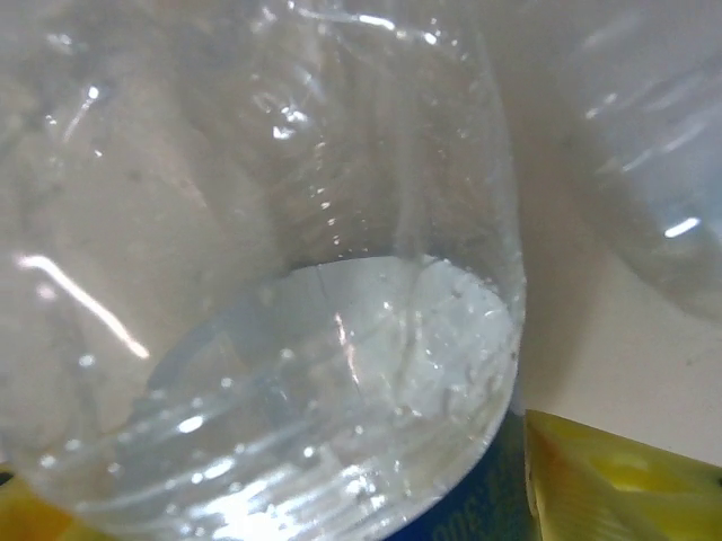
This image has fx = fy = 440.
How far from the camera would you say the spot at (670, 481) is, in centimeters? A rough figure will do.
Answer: about 6 centimeters
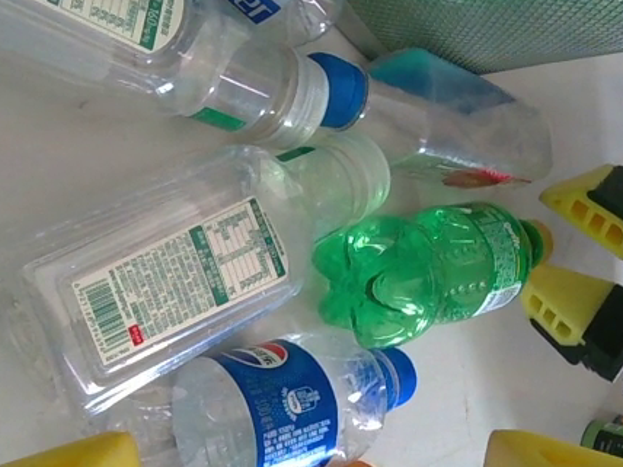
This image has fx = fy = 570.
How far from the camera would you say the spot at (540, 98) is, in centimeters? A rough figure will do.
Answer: about 42 centimeters
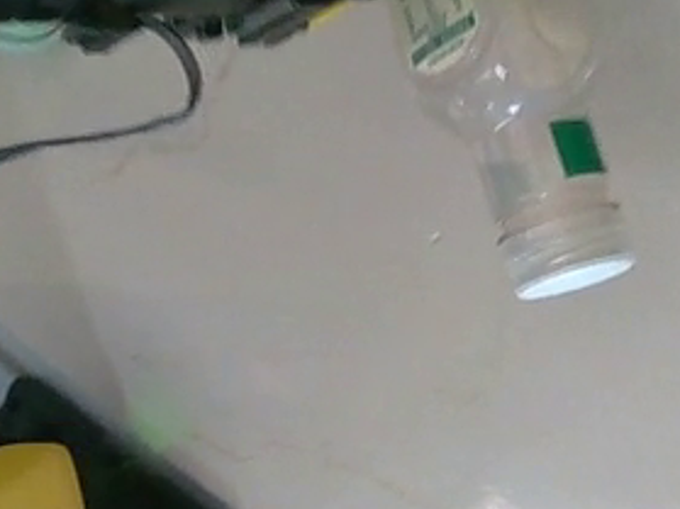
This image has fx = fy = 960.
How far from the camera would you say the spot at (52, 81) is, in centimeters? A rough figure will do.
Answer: about 60 centimeters
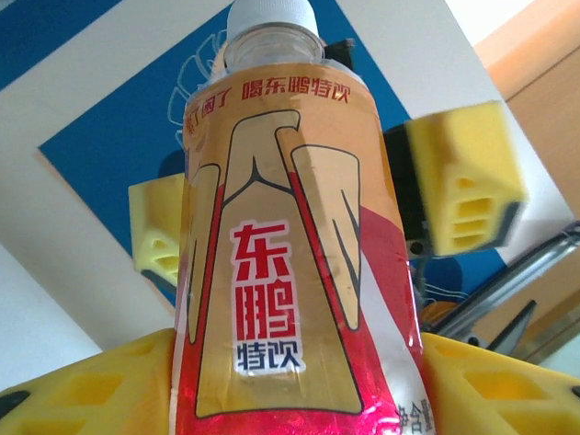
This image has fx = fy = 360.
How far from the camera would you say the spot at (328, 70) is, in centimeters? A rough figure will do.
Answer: about 9 centimeters
